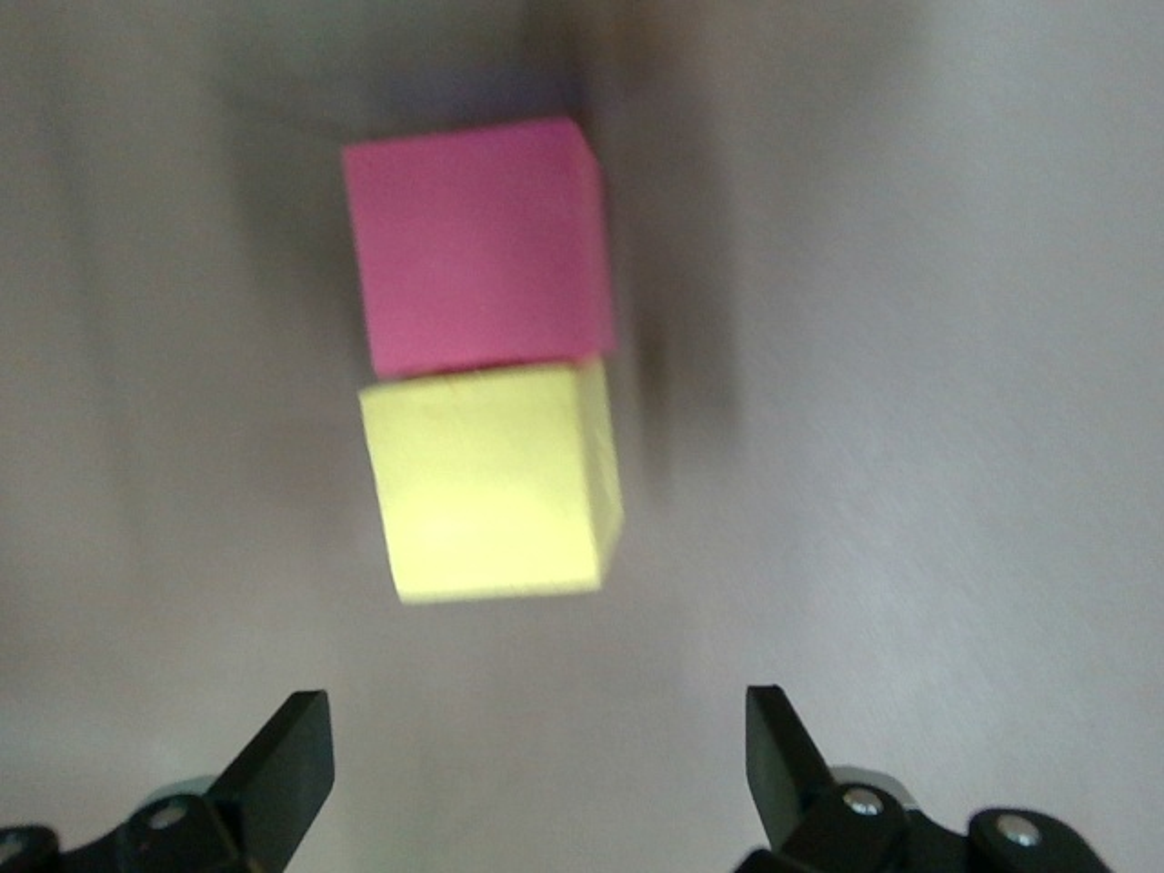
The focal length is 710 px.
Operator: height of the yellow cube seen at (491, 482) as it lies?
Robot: 6.9 cm
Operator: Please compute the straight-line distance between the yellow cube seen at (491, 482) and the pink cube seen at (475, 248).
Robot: 5.9 cm
